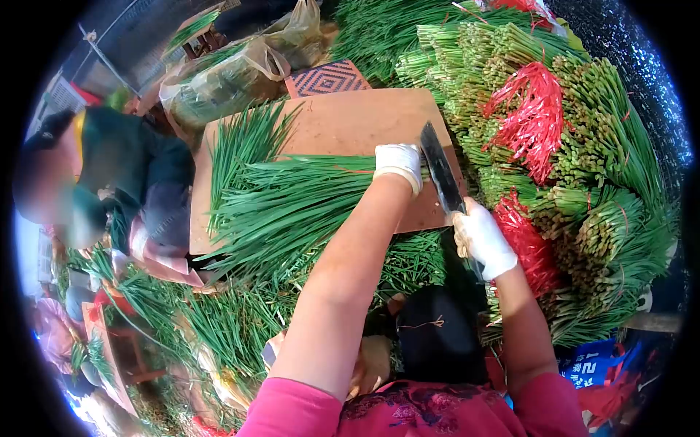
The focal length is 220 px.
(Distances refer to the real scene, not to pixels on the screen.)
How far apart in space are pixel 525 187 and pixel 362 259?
0.425 meters

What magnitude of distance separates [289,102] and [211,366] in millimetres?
1016

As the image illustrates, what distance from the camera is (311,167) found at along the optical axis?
0.382 metres

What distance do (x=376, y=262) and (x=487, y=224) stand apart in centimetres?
16.4

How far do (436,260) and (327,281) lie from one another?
1.703 ft

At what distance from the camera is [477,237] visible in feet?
0.905

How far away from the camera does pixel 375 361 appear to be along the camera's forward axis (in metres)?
0.440

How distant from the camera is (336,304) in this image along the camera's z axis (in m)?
0.208

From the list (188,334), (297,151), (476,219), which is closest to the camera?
(476,219)

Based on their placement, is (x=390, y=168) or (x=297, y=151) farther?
(x=297, y=151)

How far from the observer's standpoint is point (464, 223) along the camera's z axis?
11.52 inches

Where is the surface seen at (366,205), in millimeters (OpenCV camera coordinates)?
(11, -18, 292)

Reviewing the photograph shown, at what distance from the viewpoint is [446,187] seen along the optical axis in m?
0.361

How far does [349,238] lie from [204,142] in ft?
1.792

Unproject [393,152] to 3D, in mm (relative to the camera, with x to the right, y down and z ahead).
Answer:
(61, -115, 373)

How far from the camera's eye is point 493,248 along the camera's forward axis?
0.260 m

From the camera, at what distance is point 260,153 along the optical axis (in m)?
0.476

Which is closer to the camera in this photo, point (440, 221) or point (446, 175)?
point (446, 175)

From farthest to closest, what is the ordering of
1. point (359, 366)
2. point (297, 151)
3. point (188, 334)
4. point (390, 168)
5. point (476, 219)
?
point (188, 334)
point (297, 151)
point (359, 366)
point (390, 168)
point (476, 219)

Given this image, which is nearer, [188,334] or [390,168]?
[390,168]

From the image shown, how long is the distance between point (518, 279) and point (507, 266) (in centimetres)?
2.5

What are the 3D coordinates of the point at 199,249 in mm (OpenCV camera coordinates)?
(-364, 69, 418)

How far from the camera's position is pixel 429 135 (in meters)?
0.369
